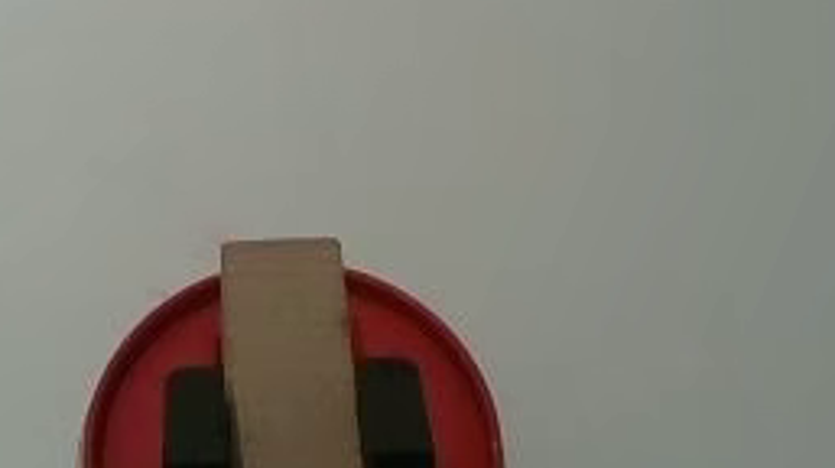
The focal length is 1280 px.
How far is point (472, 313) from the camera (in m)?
0.23
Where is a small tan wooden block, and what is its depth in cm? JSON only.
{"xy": [287, 362], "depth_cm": 16.7}
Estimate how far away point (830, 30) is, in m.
0.27
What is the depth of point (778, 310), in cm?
23.5
